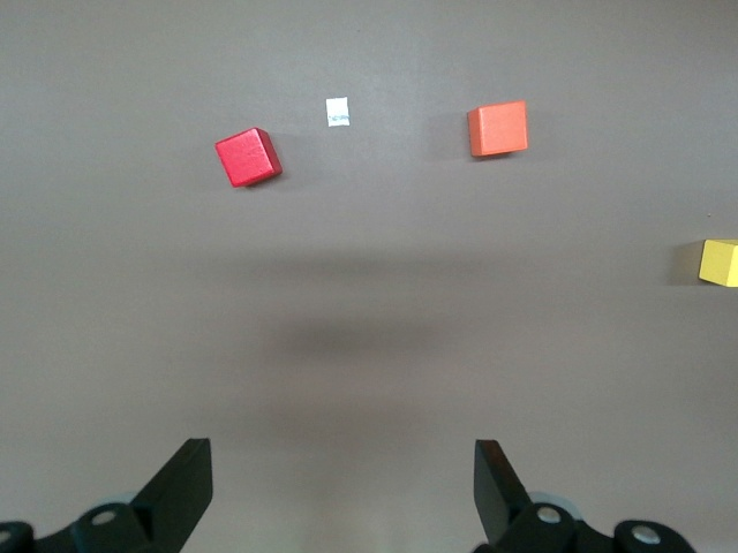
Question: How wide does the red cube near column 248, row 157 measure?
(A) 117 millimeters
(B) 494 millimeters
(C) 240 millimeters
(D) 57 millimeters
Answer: D

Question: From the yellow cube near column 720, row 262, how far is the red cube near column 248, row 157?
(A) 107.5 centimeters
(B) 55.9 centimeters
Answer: B

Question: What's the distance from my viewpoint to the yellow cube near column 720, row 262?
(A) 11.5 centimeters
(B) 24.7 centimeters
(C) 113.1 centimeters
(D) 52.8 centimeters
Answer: D

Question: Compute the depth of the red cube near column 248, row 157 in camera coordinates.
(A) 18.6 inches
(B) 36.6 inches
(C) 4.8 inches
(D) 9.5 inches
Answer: A

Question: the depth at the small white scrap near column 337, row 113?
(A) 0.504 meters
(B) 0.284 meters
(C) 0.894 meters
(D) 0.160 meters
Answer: A

